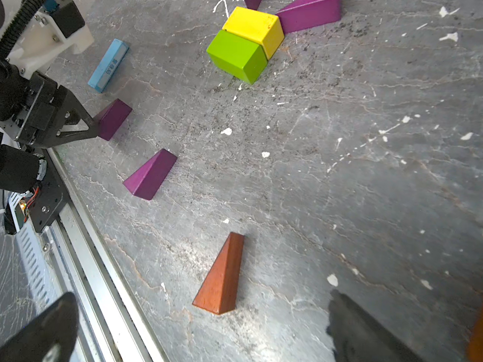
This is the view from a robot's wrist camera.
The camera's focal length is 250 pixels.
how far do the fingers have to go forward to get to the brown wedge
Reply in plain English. Approximately 0.079 m.
